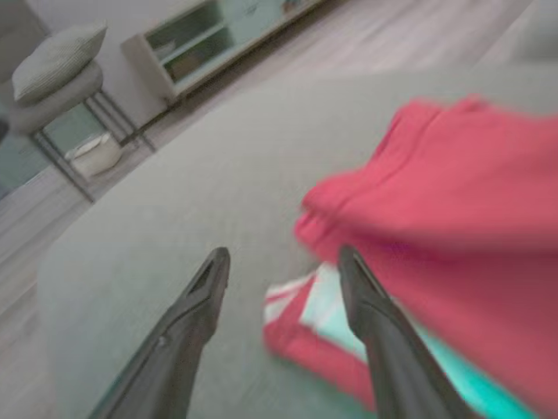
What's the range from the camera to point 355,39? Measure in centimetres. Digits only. 167.1
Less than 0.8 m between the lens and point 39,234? No
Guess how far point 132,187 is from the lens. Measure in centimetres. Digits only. 42.2
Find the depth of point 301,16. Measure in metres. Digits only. 2.673
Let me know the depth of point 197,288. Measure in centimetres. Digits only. 8.5
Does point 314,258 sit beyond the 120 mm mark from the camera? Yes
